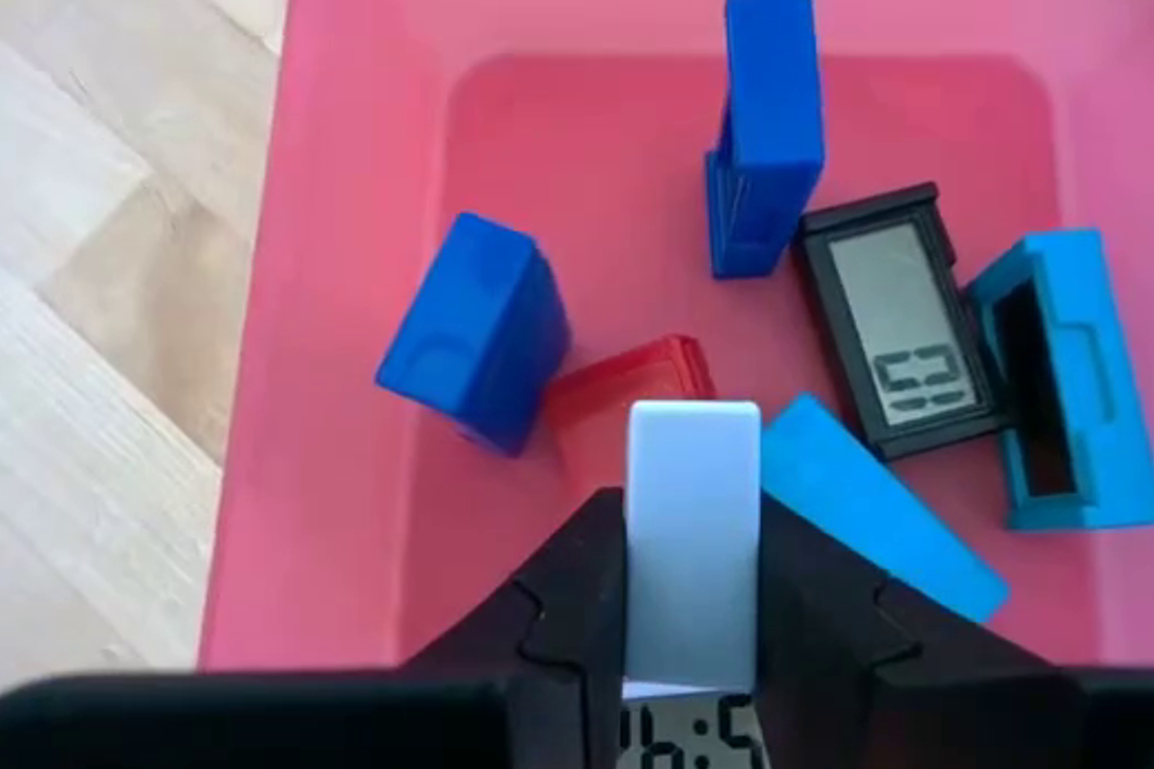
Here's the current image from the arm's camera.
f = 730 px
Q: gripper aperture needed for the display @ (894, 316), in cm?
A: Roughly 3.3 cm.
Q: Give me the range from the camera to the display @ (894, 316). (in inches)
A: Roughly 6.6 in.
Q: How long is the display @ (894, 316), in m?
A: Roughly 0.060 m.
